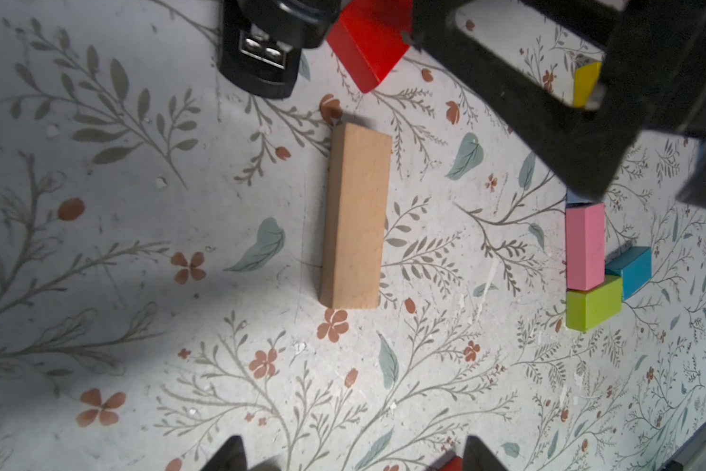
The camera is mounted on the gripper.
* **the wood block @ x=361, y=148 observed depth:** 14 cm
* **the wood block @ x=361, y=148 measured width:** 3 cm
